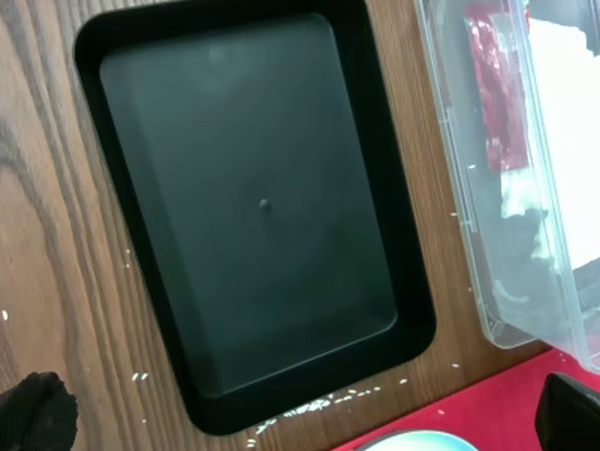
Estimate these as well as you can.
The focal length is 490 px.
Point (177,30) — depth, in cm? Approximately 32 cm.
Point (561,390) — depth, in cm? Approximately 9 cm.
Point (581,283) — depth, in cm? Approximately 44 cm.
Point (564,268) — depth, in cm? Approximately 31 cm.
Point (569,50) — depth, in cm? Approximately 40 cm.
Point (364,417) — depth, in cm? Approximately 39 cm.
